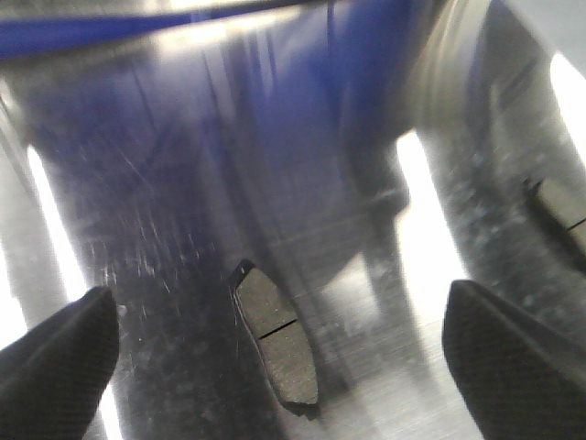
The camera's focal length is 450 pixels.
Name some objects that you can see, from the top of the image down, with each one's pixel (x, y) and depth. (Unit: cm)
gray elongated block: [566, 207], 39.4 cm
gray elongated block: [286, 352], 31.4 cm

